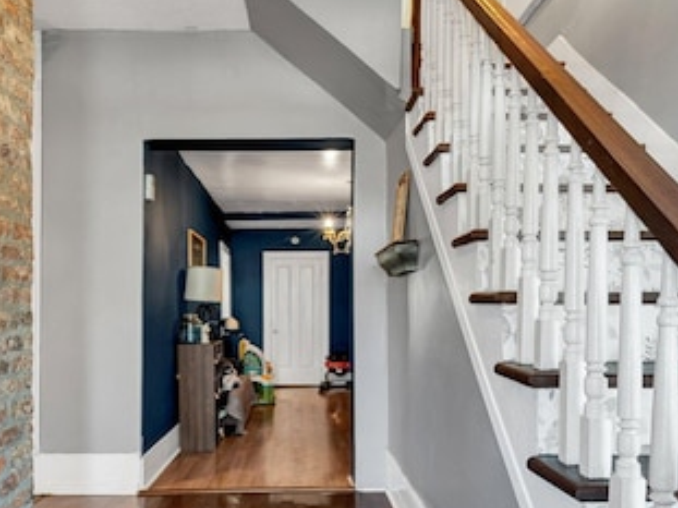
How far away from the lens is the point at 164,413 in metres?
4.29

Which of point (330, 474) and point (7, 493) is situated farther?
point (330, 474)

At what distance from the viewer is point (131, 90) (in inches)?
153

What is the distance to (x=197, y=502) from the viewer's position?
3.44 meters

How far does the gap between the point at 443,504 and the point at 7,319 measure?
1.70m

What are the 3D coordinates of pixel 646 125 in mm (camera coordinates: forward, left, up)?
(2346, -1059, 434)

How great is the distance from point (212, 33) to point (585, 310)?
3.24 metres

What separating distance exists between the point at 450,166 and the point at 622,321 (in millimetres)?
1248

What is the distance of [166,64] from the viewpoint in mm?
3900

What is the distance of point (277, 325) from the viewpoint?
365 inches

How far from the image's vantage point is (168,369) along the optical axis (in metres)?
4.59

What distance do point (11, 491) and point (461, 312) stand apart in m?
1.54

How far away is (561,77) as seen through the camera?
58.0 inches

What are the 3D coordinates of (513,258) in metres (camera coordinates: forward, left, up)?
(1.69, -0.45, -0.02)

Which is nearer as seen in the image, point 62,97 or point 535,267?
point 535,267

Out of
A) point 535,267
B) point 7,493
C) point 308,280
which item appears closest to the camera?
point 535,267

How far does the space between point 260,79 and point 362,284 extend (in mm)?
1376

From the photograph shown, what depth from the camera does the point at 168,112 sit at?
3.89 metres

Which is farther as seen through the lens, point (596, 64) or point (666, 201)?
point (596, 64)

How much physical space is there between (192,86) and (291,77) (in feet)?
1.95

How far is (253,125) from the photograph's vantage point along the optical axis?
3.89m

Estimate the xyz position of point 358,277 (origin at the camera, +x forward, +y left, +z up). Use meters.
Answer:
(3.87, -0.11, -0.16)

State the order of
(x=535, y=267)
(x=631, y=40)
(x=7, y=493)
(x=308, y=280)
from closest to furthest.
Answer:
(x=535, y=267)
(x=7, y=493)
(x=631, y=40)
(x=308, y=280)
